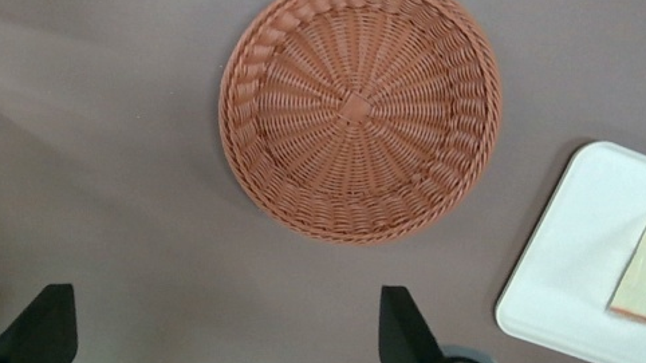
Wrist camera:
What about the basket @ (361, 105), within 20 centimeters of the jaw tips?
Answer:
No.
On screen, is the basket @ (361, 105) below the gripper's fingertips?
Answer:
No.
